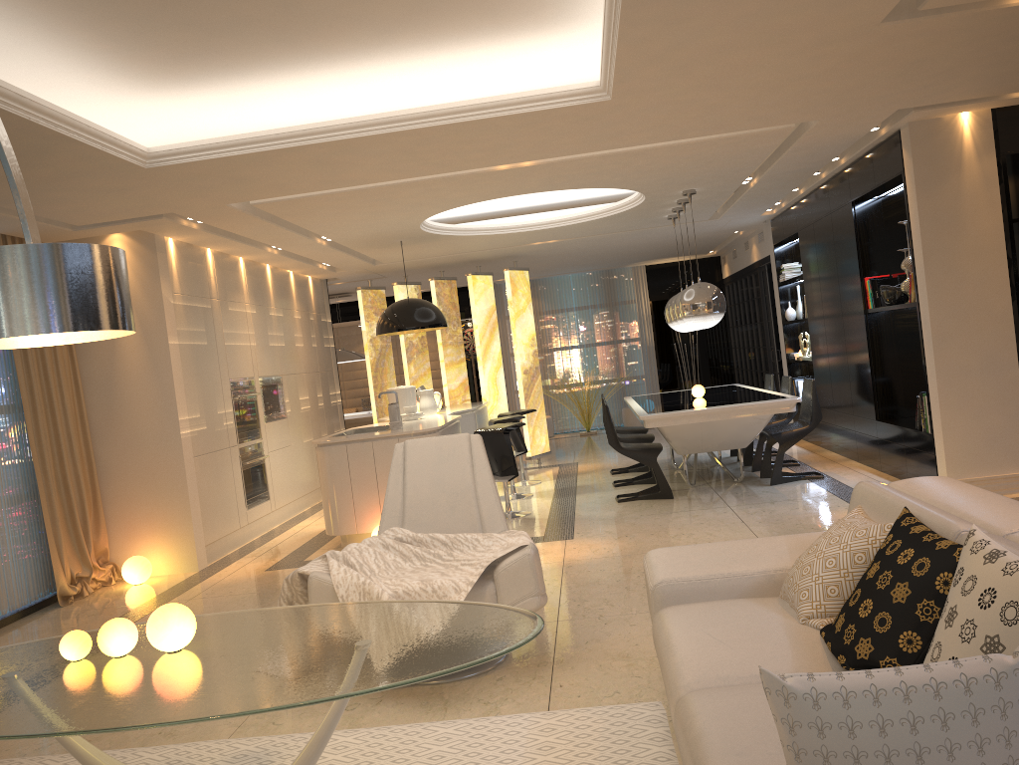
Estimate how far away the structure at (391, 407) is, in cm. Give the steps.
Edges: (386, 389), (394, 425)
Real span ≈ 31.0 cm
Apparent span = √((394 - 386)² + (425 - 389)²) = 37 px
Focal length ≈ 880 px
Distance from the camera = focal length × real span / apparent span = 880 × 31.0 / 37 = 737.3 cm
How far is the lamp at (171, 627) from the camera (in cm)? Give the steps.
Edges: (145, 627), (196, 627)
Real span ≈ 15.5 cm
Apparent span = 196 - 145 = 51 px
Distance from the camera = focal length × real span / apparent span = 880 × 15.5 / 51 = 267.5 cm
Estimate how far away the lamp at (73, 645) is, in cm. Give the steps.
Edges: (58, 645), (92, 645)
Real span ≈ 10.4 cm
Apparent span = 92 - 58 = 34 px
Distance from the camera = focal length × real span / apparent span = 880 × 10.4 / 34 = 269.2 cm
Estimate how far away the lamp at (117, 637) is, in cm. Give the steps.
Edges: (96, 637), (138, 637)
Real span ≈ 12.8 cm
Apparent span = 138 - 96 = 42 px
Distance from the camera = focal length × real span / apparent span = 880 × 12.8 / 42 = 268.2 cm
